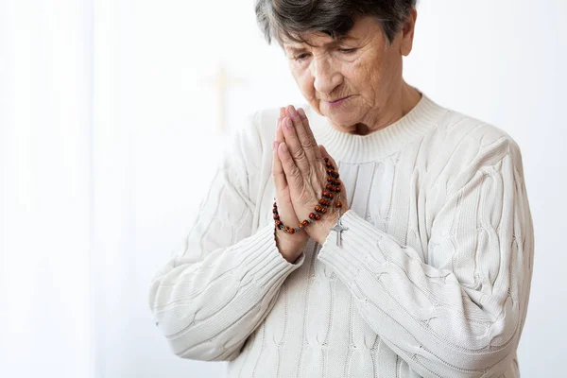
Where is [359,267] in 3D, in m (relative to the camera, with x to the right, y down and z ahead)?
(0.14, 0.14, 1.29)

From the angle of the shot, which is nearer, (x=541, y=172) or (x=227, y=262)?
(x=227, y=262)

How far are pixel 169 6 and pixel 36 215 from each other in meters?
1.82

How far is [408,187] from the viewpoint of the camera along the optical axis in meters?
1.45

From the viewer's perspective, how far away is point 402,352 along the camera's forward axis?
1259 mm

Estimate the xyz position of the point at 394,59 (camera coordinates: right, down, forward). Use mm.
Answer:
(220, -258, 1413)

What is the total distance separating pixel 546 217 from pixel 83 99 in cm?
206

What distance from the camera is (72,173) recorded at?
2.17 metres

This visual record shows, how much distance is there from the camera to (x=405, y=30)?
4.70 ft

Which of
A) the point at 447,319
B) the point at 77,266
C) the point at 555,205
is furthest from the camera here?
the point at 555,205

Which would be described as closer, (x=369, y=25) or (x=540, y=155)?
(x=369, y=25)

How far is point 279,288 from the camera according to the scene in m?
1.41

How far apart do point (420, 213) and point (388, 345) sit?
11.0 inches

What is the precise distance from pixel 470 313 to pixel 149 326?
7.34ft

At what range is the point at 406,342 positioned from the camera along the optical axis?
124cm

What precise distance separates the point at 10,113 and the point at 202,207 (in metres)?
0.55

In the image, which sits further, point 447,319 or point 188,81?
point 188,81

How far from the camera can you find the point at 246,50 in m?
3.48

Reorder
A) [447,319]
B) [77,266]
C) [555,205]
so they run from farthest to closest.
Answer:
1. [555,205]
2. [77,266]
3. [447,319]

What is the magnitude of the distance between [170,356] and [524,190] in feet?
7.27

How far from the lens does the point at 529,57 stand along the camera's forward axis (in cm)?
322

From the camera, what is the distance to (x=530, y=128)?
3197 mm

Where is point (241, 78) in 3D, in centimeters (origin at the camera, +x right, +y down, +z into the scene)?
(-20, -54, 347)
